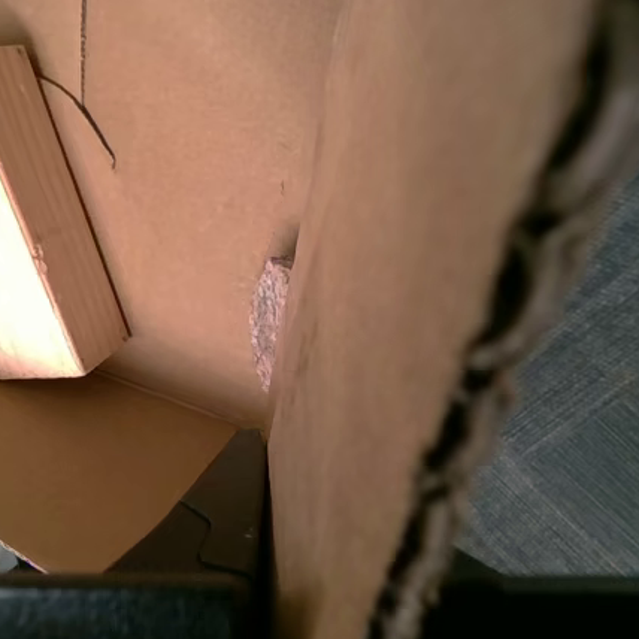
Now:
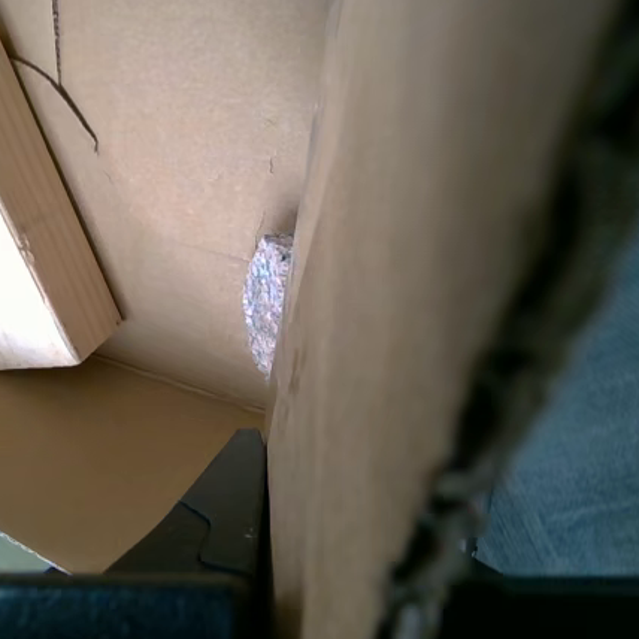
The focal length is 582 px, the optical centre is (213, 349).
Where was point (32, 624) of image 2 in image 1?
on the gripper
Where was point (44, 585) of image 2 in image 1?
on the gripper
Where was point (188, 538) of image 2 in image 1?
on the gripper
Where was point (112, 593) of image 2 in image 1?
on the gripper
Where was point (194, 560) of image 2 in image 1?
on the gripper
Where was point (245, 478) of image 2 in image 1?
on the gripper
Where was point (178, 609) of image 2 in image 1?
on the gripper
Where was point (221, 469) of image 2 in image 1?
on the gripper
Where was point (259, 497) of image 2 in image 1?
on the gripper
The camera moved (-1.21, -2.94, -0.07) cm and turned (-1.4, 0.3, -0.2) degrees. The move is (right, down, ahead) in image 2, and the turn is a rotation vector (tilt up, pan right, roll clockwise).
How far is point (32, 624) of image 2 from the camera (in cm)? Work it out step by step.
Match in image 1: it moves with the camera, so can't triangulate
Depth: about 3.5 cm
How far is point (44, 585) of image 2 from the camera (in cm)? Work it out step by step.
Match in image 1: it moves with the camera, so can't triangulate
Depth: about 3.4 cm
